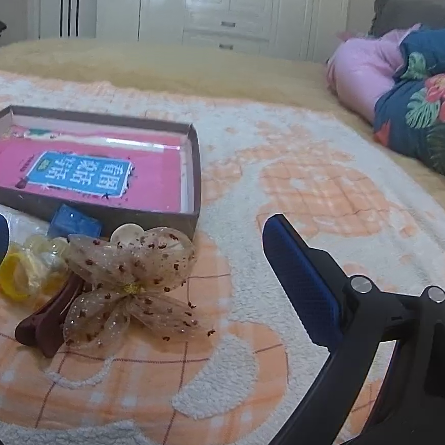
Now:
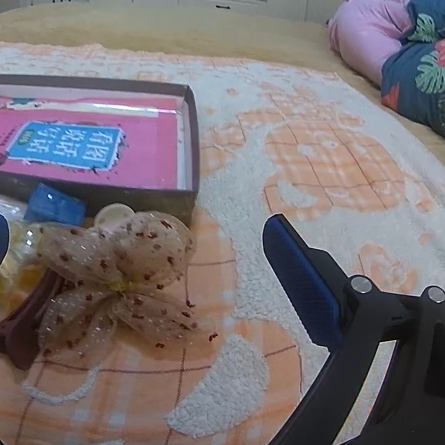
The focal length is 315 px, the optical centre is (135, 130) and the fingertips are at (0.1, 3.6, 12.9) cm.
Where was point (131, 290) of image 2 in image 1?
[142, 293]
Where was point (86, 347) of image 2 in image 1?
[103, 339]
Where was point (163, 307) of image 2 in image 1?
[169, 306]
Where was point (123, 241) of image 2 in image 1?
[136, 251]
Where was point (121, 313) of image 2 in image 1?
[134, 310]
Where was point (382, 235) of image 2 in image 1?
[365, 257]
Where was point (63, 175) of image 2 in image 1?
[80, 199]
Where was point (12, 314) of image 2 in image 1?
[39, 310]
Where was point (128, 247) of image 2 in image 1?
[141, 256]
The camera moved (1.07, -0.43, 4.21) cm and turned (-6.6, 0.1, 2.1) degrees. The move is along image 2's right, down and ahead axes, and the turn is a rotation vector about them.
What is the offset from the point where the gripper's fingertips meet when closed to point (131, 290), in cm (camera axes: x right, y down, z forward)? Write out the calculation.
Same point in image 1: (142, 293)
Lens distortion: large, but it mostly cancels out here
Corrected for the turn = (142, 293) rotated by (6.6, -0.1, -2.1) degrees = (146, 249)
Disparity in y = 249 - 290 = -41 px
Pixels from centre = 249 - 130 = 119 px
Depth = (focal length * move down - pixels from centre * move ahead) / disparity = (315 * (-0.43) - 119 * 4.21) / (-41) = (-135.45 - 500.99) / (-41) = -636.44 / (-41) = 15.5 cm
Right of the camera: about -0.3 cm
Down from the camera: about 8.7 cm
Offset = (right, down, depth) - fingertips = (-0.3, 8.7, 15.5) - (0.1, 3.6, 12.9) = (-0.4, 5.1, 2.6) cm
Is that point where the fingertips would close? no
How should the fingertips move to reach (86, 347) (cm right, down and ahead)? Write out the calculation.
Same point in image 1: (103, 339)
Lens distortion: large, but it mostly cancels out here
Corrected for the turn = (103, 339) rotated by (6.6, -0.1, -2.1) degrees = (111, 291)
Disparity in y = 291 - 347 = -56 px
Pixels from centre = 291 - 130 = 161 px
Depth = (focal length * move down - pixels from centre * move ahead) / disparity = (315 * (-0.43) - 161 * 4.21) / (-56) = (-135.45 - 677.81) / (-56) = -813.26 / (-56) = 14.5 cm
Right of the camera: about -2.8 cm
Down from the camera: about 12.2 cm
Offset = (right, down, depth) - fingertips = (-2.8, 12.2, 14.5) - (0.1, 3.6, 12.9) = (-2.9, 8.6, 1.6) cm
Is that point where the fingertips would close? no
